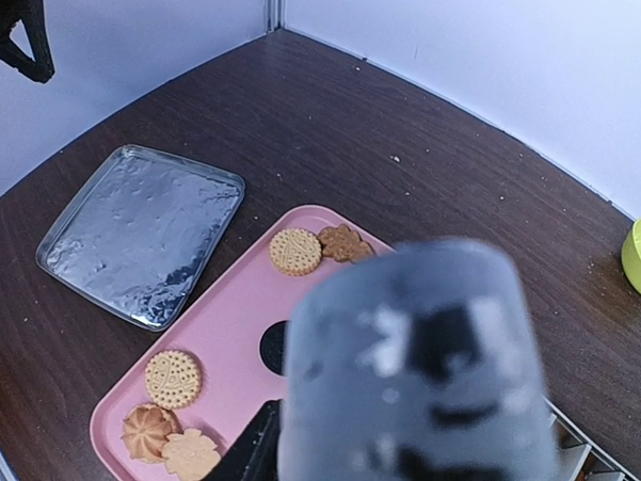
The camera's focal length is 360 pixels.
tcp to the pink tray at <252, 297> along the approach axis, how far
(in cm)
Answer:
Roughly 18.7 cm.
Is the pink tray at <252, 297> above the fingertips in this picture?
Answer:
Yes.
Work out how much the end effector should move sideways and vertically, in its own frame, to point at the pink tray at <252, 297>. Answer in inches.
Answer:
3.3 in left / 3.7 in down.
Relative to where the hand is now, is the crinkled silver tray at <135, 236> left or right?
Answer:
Left.
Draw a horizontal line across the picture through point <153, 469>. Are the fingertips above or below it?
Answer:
Above.
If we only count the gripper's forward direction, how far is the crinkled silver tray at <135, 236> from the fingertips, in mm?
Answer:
Roughly 225 mm.
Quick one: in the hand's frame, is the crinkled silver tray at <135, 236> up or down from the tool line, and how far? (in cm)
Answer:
5.5 cm down.
